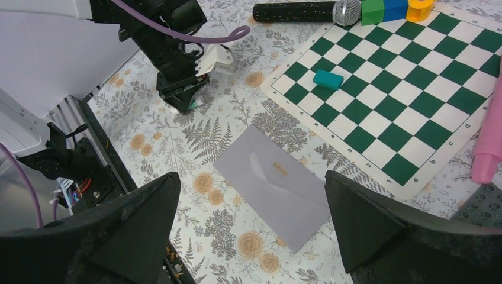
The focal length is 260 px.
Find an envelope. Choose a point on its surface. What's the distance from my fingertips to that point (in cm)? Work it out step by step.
Where the fingertips would meet: pixel (252, 176), depth ≈ 14.9 cm
Envelope: pixel (281, 189), depth ≈ 43.0 cm
Forward = object depth − fingertip depth = 43.0 − 14.9 = 28.1 cm
Right of the fingertips ≈ 4.8 cm
Down from the fingertips ≈ 5.7 cm
Distance = √(forward² + right² + down²) = √(28.1² + 4.8² + 5.7²) = 29.1 cm
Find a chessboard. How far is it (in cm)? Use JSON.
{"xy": [399, 118], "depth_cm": 40.9}
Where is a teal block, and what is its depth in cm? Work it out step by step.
Pixel: (327, 79)
Edges: (314, 75), (341, 84)
Apparent size = √((341 − 314)² + (84 − 75)²) = 28 px
Actual size ≈ 5.1 cm
Depth = focal length × actual size ÷ apparent size = 260 × 5.1 ÷ 28 = 47.4 cm
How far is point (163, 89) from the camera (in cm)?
47.1
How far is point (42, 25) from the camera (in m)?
0.63
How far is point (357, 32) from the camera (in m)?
0.50
